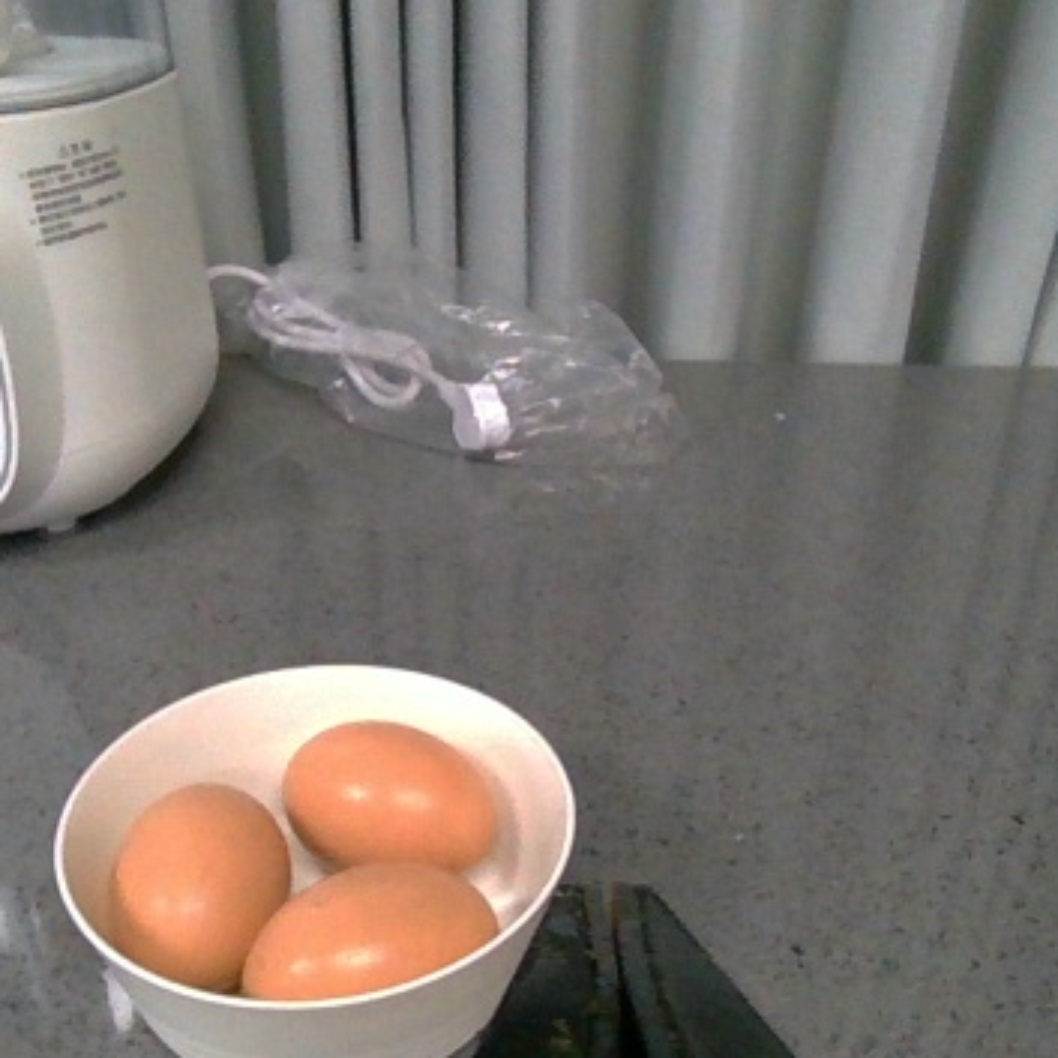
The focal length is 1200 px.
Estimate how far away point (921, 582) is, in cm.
46.7
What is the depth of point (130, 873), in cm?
26.9
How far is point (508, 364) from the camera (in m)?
0.558
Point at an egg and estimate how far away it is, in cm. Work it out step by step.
Pixel: (376, 927)
Edges: (248, 958), (484, 899)
Apparent size = sqrt((484 - 248)**2 + (958 - 899)**2) = 243 px
True size ~ 5.2 cm
Depth = focal length * true size / apparent size = 1200 * 5.2 / 243 = 25.7 cm
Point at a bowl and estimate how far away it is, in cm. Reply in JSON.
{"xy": [235, 732], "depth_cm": 31.5}
